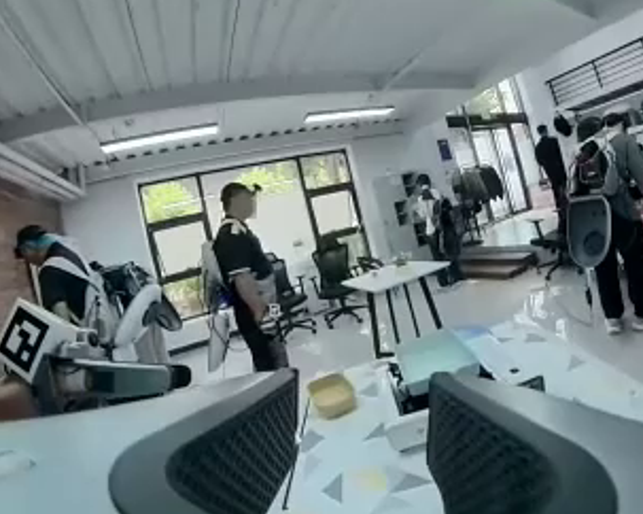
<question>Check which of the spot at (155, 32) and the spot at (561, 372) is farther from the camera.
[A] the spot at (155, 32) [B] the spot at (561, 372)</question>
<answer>[A] the spot at (155, 32)</answer>
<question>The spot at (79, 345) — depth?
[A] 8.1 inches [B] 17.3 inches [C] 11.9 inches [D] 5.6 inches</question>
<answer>[C] 11.9 inches</answer>
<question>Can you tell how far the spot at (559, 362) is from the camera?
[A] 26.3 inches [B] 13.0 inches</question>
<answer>[A] 26.3 inches</answer>
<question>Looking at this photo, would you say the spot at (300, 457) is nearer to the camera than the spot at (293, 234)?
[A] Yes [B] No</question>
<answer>[A] Yes</answer>
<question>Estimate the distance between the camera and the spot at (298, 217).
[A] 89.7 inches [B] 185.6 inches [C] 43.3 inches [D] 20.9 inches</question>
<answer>[B] 185.6 inches</answer>
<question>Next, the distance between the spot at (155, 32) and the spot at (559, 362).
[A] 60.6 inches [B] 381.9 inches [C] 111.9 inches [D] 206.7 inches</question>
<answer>[C] 111.9 inches</answer>
